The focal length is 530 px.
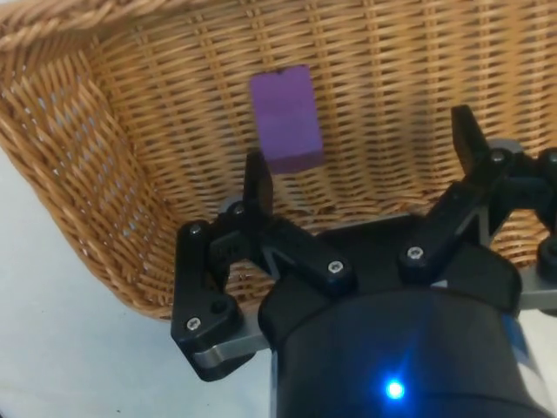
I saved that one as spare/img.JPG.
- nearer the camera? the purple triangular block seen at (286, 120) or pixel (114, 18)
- pixel (114, 18)
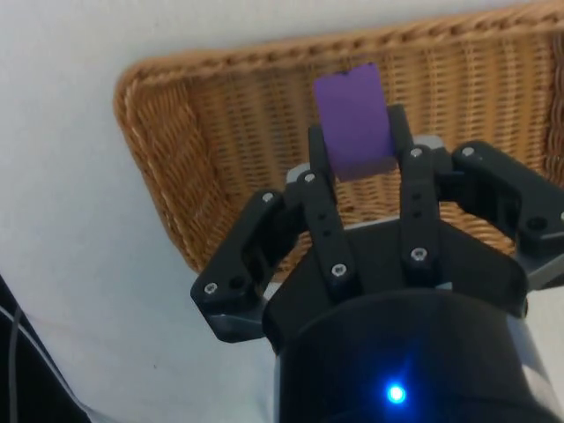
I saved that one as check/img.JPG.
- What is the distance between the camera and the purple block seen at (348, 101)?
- about 8.0 inches
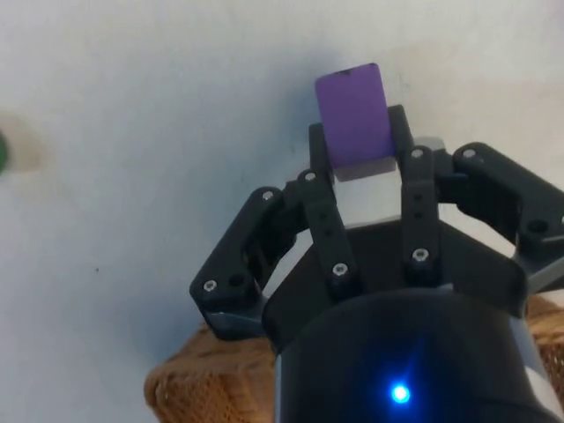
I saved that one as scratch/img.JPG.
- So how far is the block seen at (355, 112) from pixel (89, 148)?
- about 7.0 inches
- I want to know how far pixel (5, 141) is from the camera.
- about 12.3 inches
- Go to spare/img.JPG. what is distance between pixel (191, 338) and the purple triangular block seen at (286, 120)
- about 5.7 inches
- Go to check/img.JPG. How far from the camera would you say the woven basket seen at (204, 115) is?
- about 15.1 inches
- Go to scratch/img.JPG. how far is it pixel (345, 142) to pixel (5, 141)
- about 8.4 inches
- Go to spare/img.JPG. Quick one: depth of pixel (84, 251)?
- about 11.2 inches
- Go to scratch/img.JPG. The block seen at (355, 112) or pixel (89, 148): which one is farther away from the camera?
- pixel (89, 148)
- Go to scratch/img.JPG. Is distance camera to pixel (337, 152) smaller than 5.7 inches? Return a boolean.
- false
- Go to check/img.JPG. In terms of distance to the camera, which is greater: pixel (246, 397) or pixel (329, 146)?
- pixel (246, 397)
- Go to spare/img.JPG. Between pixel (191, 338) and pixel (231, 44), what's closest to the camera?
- pixel (191, 338)
